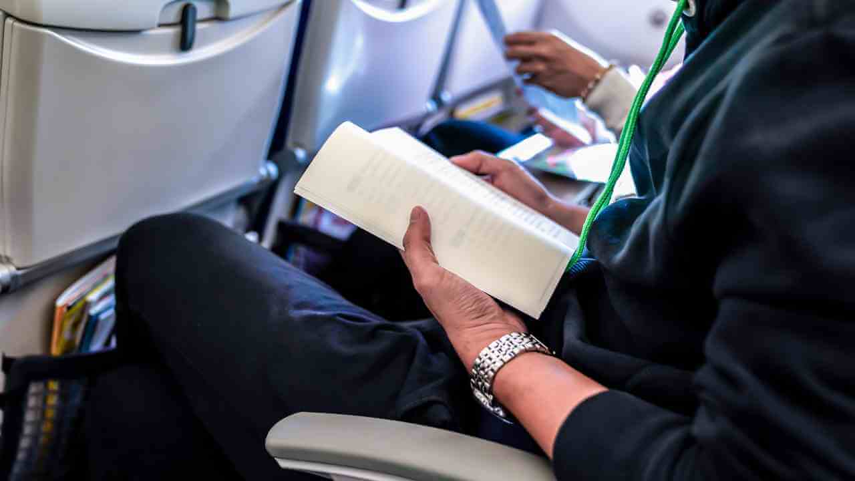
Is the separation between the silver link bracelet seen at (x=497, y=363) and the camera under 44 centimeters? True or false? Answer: false
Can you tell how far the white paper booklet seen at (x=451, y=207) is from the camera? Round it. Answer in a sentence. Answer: The range from the camera to the white paper booklet seen at (x=451, y=207) is 90 centimeters.
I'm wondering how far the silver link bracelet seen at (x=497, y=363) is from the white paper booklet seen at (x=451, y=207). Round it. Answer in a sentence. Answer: A string stretched from the white paper booklet seen at (x=451, y=207) to the silver link bracelet seen at (x=497, y=363) would measure 15 centimeters.
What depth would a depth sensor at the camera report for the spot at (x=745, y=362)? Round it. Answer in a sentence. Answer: The spot at (x=745, y=362) sits 68 centimeters from the camera.
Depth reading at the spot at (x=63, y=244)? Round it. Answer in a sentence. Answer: Measured from the camera, the spot at (x=63, y=244) is 107 centimeters away.
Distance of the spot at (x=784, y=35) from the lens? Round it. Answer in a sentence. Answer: From where the picture was taken, the spot at (x=784, y=35) is about 68 centimeters away.
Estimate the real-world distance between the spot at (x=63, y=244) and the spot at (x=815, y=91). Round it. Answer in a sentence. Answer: The actual distance between the spot at (x=63, y=244) and the spot at (x=815, y=91) is close to 70 centimeters.
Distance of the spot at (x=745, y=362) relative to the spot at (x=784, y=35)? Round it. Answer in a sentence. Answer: The straight-line distance between the spot at (x=784, y=35) and the spot at (x=745, y=362) is 19 centimeters.
